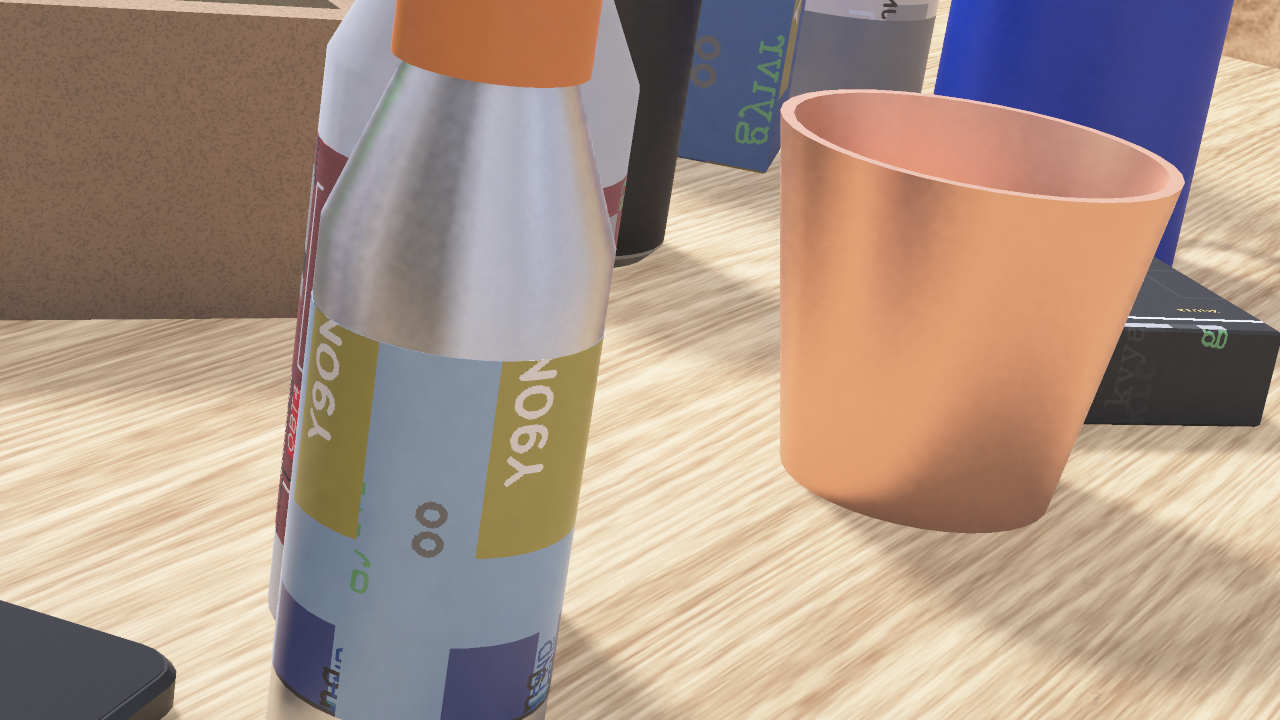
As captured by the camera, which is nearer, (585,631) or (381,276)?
(381,276)

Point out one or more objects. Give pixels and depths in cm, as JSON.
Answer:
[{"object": "cup", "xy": [951, 298], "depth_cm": 48.5}]

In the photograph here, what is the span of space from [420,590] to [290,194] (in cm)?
23.4

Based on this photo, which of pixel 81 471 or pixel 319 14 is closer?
pixel 81 471

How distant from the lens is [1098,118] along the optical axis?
695 mm

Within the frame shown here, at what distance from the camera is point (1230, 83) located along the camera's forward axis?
1.08 metres

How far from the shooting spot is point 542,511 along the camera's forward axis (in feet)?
1.17

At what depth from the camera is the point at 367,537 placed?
1.152 feet

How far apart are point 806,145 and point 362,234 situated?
0.17 meters

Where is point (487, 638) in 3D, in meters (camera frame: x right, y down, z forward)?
(-0.023, 0.042, 0.358)

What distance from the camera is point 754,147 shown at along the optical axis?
2.583 ft

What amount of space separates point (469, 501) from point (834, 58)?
549 millimetres

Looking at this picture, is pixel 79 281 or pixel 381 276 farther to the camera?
pixel 79 281

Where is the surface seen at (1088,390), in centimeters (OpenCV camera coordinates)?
(9.7, 0.7, 51.1)

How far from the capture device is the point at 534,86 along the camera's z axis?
0.34 metres

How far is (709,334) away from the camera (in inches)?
24.31

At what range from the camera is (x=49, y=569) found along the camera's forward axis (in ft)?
1.41

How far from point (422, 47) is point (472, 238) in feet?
0.09
